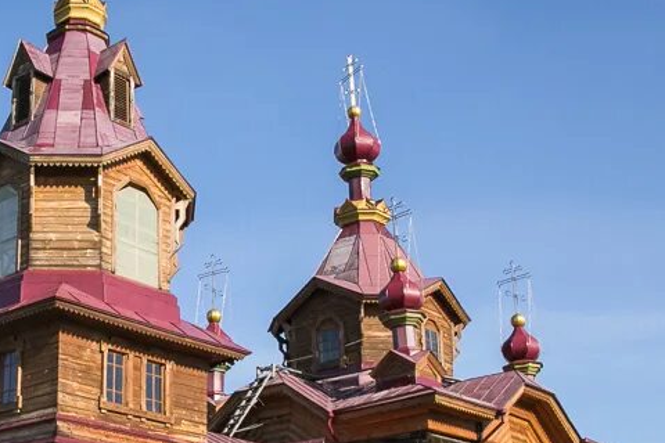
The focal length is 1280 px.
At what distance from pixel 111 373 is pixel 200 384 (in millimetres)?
2351

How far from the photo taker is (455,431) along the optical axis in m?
29.3

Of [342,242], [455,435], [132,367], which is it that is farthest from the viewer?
[342,242]

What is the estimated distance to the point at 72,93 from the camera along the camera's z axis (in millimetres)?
26258

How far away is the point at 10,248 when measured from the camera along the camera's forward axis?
2449 cm

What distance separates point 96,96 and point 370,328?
37.9 ft

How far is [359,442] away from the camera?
1162 inches

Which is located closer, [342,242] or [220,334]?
[220,334]

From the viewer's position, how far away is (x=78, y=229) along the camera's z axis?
24283 mm

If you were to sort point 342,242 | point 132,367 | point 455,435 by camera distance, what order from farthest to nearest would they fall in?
point 342,242
point 455,435
point 132,367

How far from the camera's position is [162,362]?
2432cm

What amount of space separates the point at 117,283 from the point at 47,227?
5.71 ft

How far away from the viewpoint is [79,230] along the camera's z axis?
2428cm

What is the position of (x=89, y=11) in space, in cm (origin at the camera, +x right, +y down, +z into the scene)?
(-527, -454, 2791)

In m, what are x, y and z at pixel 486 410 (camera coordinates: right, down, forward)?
(3.52, 4.35, 29.76)

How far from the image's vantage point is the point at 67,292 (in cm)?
2240

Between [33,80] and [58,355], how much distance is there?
6.96m

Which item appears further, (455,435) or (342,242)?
(342,242)

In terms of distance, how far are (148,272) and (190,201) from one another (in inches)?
84.2

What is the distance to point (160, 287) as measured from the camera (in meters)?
25.2

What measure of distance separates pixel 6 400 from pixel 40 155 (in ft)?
15.7

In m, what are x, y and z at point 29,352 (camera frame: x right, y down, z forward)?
(-5.45, 2.34, 22.63)
